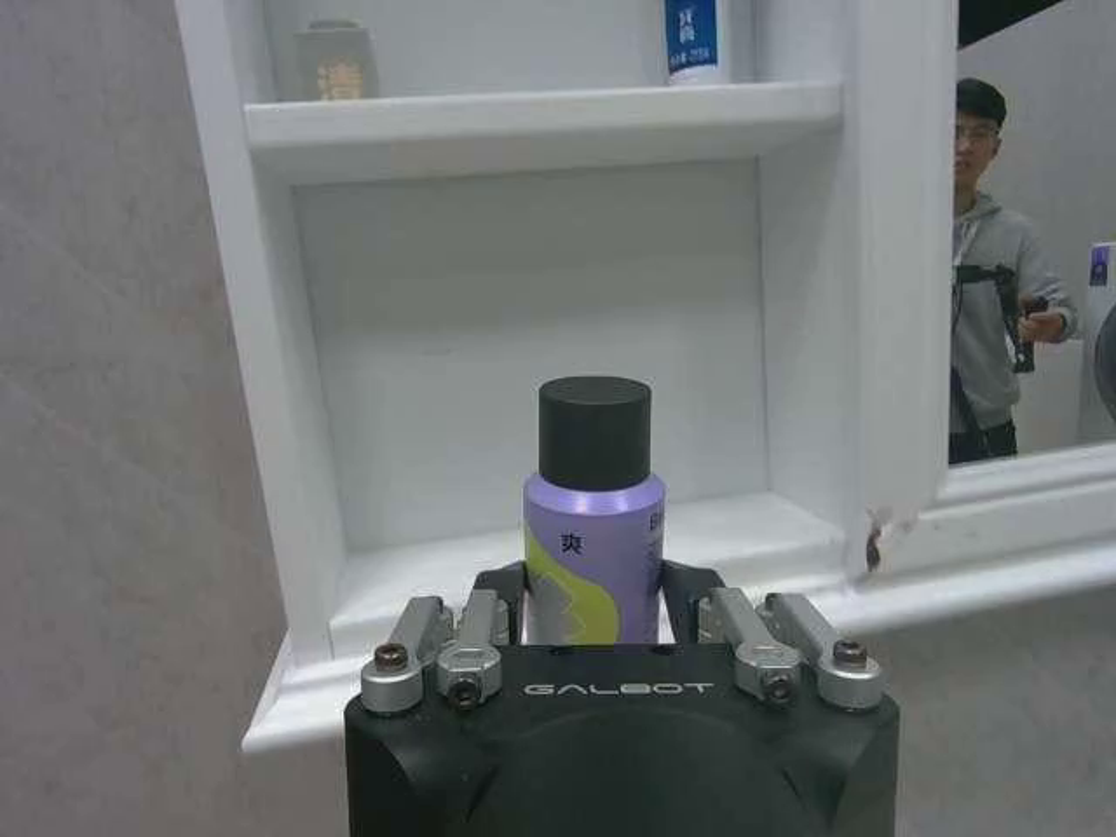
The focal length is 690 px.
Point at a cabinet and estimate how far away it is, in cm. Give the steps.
Pixel: (543, 122)
Edge pixels: (243, 372), (948, 307)
Span in the image = √((948 − 243)² + (372 − 307)²) = 708 px
Physical span ≈ 32.0 cm
Depth = focal length × physical span ÷ span in the image = 690 × 32.0 ÷ 708 = 31.2 cm
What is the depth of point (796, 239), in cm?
37.0
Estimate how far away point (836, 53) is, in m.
0.308
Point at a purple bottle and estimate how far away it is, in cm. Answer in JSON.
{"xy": [593, 525], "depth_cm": 19.6}
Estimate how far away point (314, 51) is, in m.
0.306
